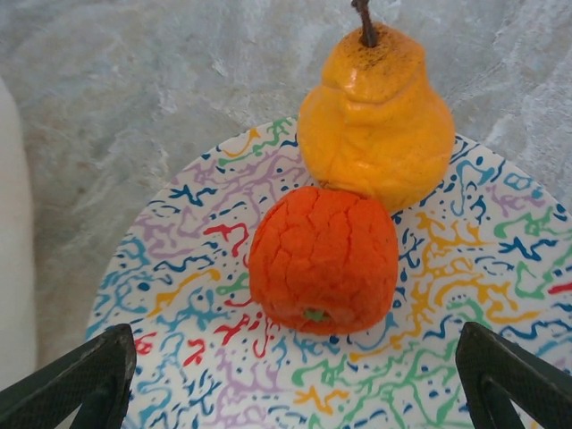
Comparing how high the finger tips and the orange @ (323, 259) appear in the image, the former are lower.
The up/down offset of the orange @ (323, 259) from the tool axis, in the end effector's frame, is 0.3 inches up.
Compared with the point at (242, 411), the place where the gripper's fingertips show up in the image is higher.
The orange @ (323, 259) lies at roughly 4.6 inches from the camera.
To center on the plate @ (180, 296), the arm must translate left.
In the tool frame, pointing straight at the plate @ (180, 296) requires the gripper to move down.
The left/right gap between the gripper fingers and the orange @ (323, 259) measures 0.4 inches right.
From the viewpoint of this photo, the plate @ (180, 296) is 7.1 inches away.
